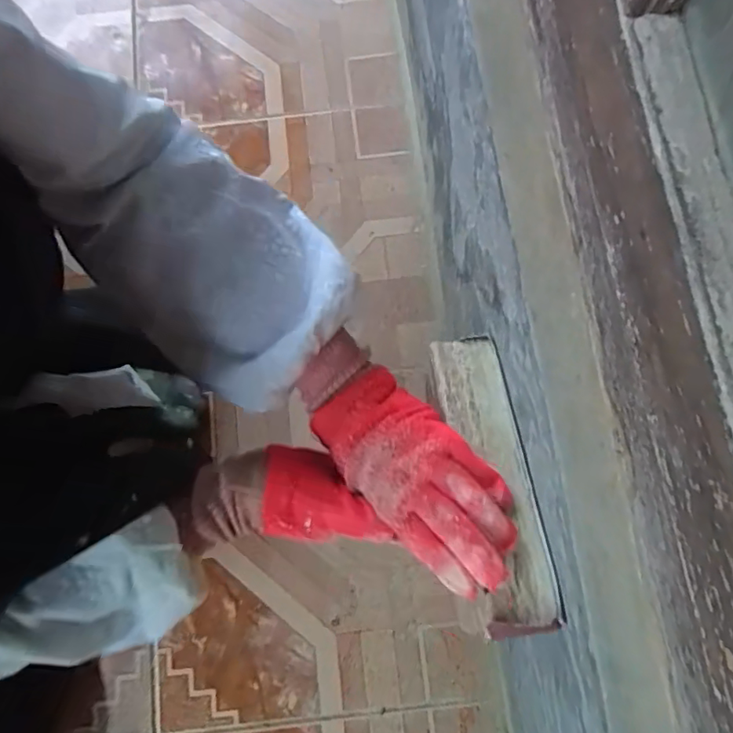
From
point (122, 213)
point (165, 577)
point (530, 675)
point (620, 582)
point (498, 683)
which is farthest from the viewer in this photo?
point (498, 683)

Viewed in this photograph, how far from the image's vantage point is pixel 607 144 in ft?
0.808

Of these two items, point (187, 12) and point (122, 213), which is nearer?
point (122, 213)

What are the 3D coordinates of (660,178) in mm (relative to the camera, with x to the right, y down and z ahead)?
(115, -74, 210)

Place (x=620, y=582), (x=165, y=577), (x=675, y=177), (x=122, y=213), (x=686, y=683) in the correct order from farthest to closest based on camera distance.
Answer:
(x=165, y=577), (x=122, y=213), (x=620, y=582), (x=686, y=683), (x=675, y=177)

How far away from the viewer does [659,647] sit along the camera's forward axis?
25.5cm

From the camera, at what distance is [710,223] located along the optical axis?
194 millimetres

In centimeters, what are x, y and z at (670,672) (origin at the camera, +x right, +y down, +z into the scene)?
(14.2, 14.3, 25.0)

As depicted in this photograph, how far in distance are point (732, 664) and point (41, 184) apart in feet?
1.210

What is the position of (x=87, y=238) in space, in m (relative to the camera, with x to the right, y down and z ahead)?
(-0.160, -0.073, 0.306)

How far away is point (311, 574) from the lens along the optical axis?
0.492 meters

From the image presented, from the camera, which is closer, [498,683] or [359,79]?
[498,683]

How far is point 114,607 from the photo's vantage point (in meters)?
0.354

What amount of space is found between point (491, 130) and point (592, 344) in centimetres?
14.9

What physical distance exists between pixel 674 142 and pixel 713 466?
12.3cm

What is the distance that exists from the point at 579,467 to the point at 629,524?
0.036 meters

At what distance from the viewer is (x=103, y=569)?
13.66 inches

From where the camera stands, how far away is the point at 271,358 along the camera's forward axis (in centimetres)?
34.5

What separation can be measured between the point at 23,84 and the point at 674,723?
0.405m

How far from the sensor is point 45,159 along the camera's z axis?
256 mm

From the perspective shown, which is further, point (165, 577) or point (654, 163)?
point (165, 577)

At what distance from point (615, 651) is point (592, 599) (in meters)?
0.025

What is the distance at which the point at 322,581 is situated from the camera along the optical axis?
0.490 m
